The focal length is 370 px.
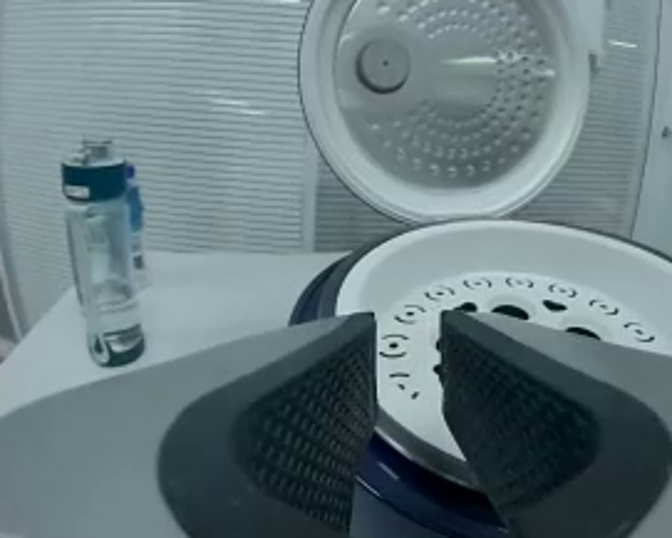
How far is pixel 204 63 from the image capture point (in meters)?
0.86

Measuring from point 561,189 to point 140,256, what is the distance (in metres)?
1.10

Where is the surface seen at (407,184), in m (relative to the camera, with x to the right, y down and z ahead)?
(0.059, -0.068, 0.304)

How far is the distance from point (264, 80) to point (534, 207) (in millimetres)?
869

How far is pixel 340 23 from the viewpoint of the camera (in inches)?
9.60

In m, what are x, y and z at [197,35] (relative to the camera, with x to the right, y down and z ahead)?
(-0.387, -0.569, 0.833)

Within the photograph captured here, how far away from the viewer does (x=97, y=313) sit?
1.426 ft

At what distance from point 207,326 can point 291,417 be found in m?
0.49

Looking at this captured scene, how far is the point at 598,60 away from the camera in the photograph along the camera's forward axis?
2.688 feet

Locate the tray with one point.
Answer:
(549, 288)

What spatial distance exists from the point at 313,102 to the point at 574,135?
0.24 metres

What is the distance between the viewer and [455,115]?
28.4cm

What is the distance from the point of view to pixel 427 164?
0.30 m

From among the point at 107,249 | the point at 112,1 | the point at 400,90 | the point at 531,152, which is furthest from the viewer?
the point at 112,1

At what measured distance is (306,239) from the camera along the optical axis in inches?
42.24

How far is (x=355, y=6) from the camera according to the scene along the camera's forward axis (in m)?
0.24

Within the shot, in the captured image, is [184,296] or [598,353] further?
[184,296]

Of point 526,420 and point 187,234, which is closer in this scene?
point 526,420
